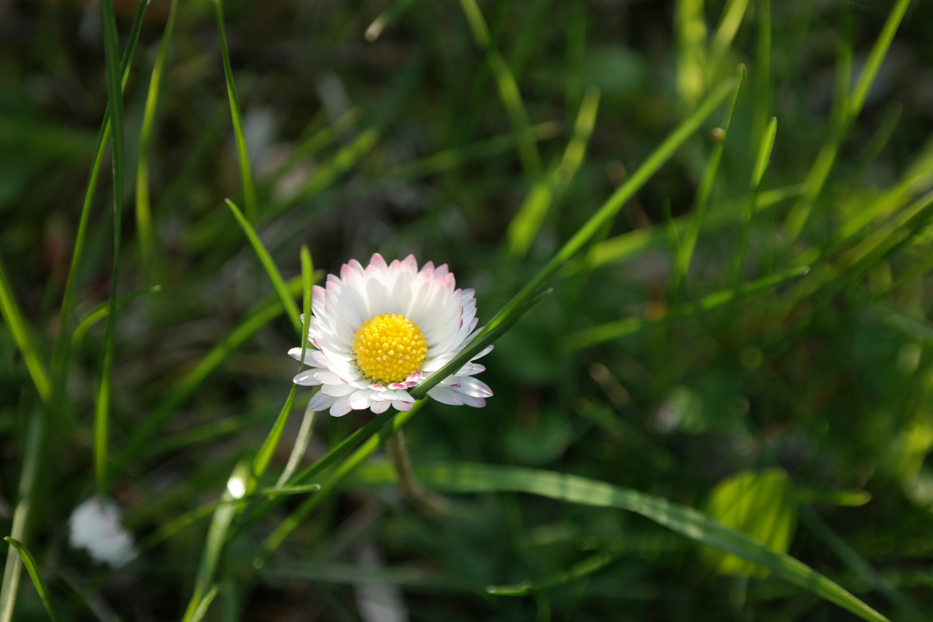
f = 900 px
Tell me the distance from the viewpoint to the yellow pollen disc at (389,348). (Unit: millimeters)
The depth is 94 mm.
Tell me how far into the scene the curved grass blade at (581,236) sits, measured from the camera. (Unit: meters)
It's 0.105 m away.
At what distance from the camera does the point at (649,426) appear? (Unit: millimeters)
138 mm.
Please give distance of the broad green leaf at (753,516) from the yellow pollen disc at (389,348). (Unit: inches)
My estimate is 2.2 in.
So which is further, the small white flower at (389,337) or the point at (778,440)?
The point at (778,440) is farther.
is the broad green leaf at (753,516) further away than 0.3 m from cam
No
